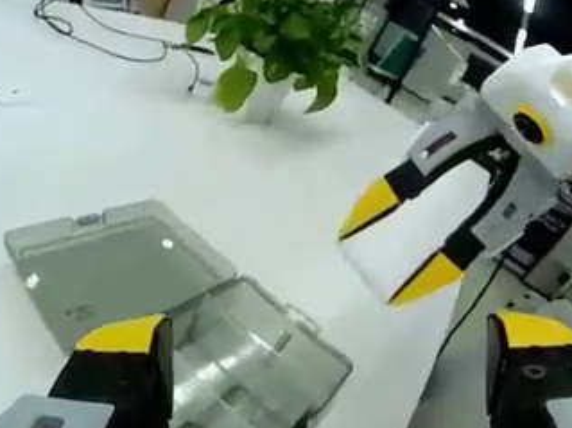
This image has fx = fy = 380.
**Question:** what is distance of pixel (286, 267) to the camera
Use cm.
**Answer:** 41.4 cm

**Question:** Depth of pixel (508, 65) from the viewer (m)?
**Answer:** 0.166 m

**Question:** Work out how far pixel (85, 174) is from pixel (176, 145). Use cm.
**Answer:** 16.8 cm

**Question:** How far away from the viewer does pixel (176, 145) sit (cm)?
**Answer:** 51.5 cm

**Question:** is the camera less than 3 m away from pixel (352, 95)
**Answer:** yes

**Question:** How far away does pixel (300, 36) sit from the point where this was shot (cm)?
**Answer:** 59.2 cm

